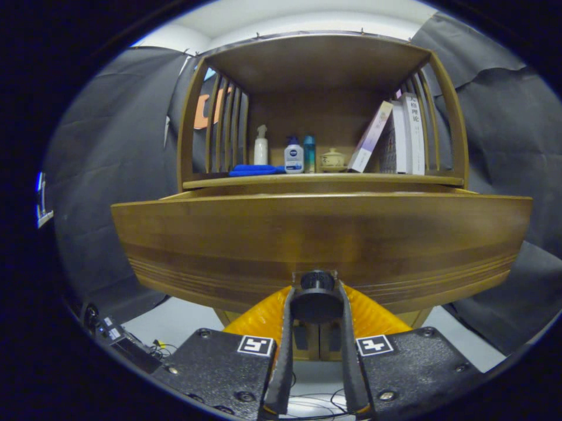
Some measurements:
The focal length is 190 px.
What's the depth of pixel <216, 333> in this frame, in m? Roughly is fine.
Roughly 0.07 meters.

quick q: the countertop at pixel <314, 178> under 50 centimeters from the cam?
Yes.

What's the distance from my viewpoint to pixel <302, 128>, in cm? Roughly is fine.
Roughly 57 centimeters.

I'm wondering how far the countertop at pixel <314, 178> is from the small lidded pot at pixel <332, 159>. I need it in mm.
Roughly 269 millimeters.

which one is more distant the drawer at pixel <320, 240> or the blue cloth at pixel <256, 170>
The blue cloth.

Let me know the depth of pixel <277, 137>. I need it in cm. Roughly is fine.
Roughly 60 centimeters.

